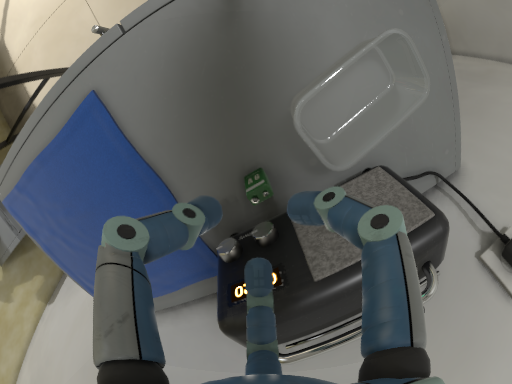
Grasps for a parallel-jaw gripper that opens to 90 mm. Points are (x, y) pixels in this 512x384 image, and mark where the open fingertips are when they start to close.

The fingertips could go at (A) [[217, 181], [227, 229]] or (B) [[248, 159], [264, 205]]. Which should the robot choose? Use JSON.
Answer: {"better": "B", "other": "misses"}

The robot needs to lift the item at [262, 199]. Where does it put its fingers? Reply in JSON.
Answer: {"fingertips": [[230, 184], [283, 182]]}

